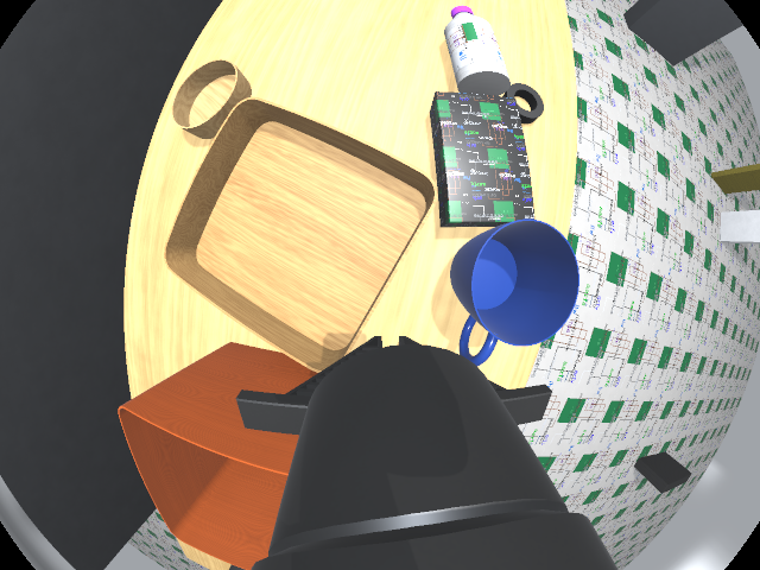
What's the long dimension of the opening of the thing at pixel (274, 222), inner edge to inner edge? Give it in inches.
Approx. 9 in

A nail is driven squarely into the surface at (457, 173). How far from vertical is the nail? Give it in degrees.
Approx. 0 degrees

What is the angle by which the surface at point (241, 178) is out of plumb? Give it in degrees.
Approx. 90 degrees

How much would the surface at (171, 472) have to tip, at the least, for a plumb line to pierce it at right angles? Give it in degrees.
Approx. 90 degrees

